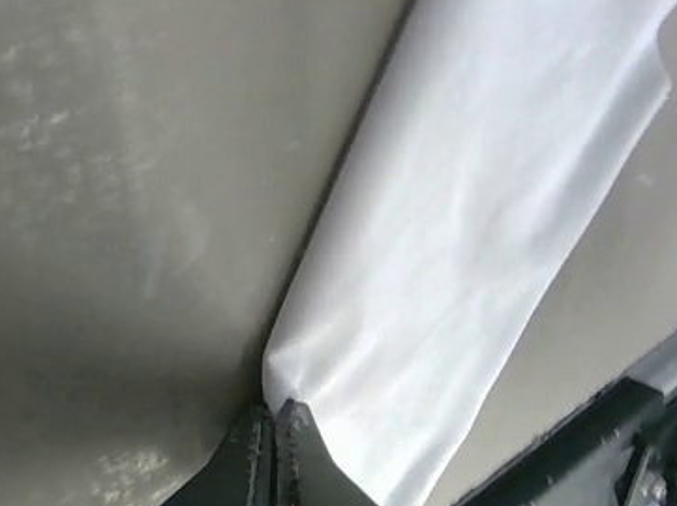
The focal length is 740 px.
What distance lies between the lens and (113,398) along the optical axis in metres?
0.12

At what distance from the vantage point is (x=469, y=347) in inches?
7.51

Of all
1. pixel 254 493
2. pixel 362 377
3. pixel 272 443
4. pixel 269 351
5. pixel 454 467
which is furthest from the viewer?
pixel 454 467

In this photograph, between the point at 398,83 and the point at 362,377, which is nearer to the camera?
the point at 398,83

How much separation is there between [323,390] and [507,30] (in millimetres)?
80

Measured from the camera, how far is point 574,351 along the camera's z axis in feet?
0.83

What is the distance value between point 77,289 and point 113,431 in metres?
0.03

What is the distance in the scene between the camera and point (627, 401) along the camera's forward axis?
1.090ft

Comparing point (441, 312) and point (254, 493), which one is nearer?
point (254, 493)

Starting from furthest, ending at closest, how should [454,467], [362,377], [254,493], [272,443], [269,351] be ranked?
[454,467] → [362,377] → [269,351] → [272,443] → [254,493]

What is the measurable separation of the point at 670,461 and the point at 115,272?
1.115 ft

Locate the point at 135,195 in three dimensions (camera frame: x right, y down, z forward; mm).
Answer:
(-30, -8, 108)

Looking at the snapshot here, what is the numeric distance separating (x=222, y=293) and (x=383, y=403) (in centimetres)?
6.1

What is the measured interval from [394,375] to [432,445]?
36 millimetres

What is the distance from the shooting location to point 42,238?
10.0 centimetres

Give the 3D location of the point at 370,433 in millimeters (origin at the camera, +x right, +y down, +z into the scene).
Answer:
(8, 43, 174)

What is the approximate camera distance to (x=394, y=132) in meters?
0.14

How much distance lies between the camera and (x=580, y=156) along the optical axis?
7.54 inches

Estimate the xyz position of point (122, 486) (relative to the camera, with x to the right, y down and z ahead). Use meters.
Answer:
(-0.040, 0.043, 0.130)

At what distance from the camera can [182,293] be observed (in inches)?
4.81

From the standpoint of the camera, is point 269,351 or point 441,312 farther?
point 441,312

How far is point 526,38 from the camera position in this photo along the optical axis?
155 mm

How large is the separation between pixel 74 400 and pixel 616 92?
14.9cm
